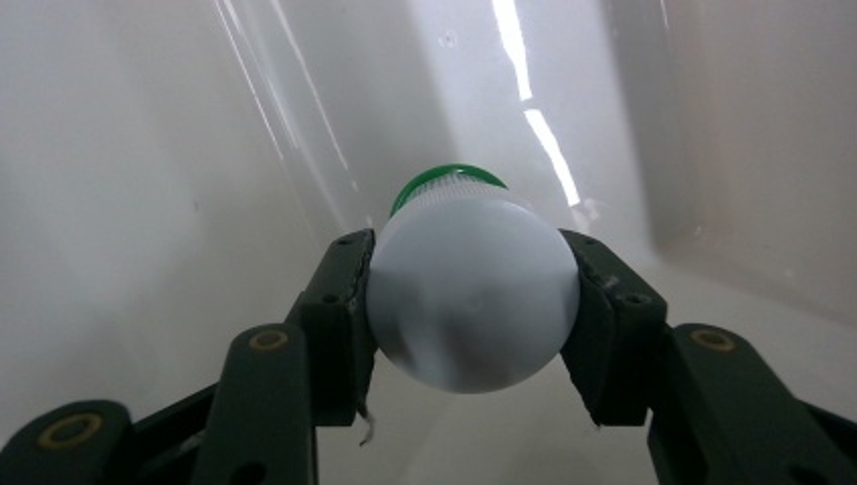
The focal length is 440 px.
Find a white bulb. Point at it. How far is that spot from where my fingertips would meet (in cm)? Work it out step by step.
Where the fingertips would meet: pixel (462, 267), depth ≈ 11.2 cm
White bulb: pixel (471, 294), depth ≈ 8.3 cm
Forward = object depth - fingertip depth = 8.3 - 11.2 = -2.9 cm
Right of the fingertips ≈ -0.1 cm
Down from the fingertips ≈ 0.3 cm
Distance = √(forward² + right² + down²) = √((-2.9)² + (-0.1)² + 0.3²) = 2.9 cm
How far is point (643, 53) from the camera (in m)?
0.16
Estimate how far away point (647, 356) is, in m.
0.07
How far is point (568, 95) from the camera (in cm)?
16.3
